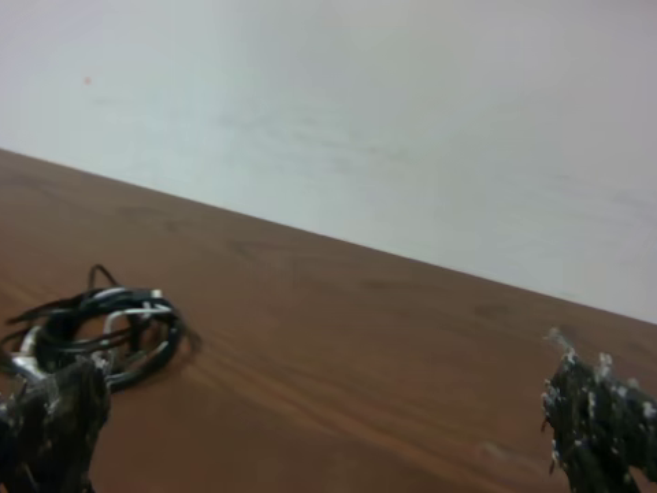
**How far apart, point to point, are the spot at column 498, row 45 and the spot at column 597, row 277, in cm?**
31.1

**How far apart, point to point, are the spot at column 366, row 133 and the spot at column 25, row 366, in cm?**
46.3

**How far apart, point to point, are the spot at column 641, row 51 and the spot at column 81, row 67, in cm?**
79.8

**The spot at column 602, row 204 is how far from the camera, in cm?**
53.7

